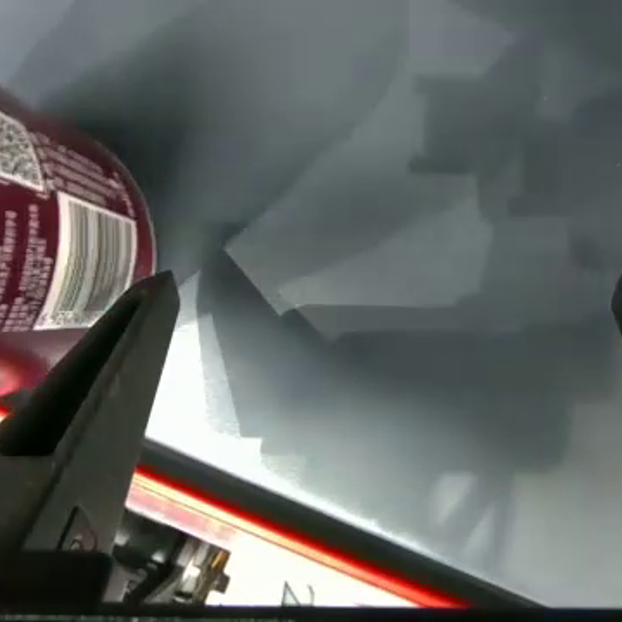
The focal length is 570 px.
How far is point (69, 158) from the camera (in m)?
0.112
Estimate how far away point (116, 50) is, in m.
0.149
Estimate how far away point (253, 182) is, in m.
0.148
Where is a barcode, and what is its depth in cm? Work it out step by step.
Location: (94, 260)
Edge pixels: (79, 327), (100, 208)
Size in pixels = √((100 − 79)² + (327 − 208)²) = 121 px
Physical size ≈ 2.5 cm
Depth = focal length × physical size / size in pixels = 570 × 2.5 / 121 = 11.8 cm
